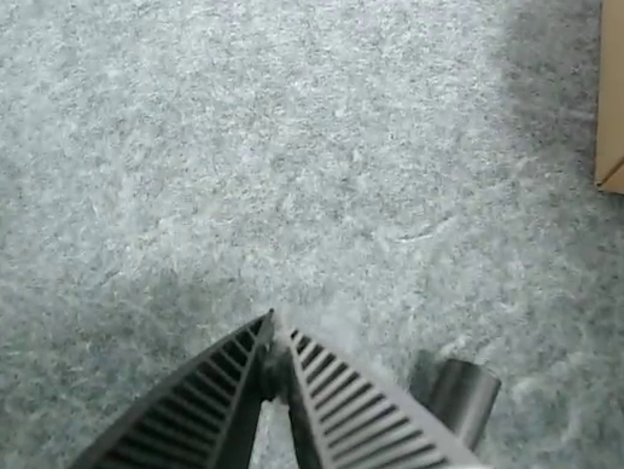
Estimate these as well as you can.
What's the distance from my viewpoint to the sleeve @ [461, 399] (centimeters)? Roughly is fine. 16
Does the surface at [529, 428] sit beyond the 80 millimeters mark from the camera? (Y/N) Y
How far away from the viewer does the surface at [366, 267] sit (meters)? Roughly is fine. 0.19
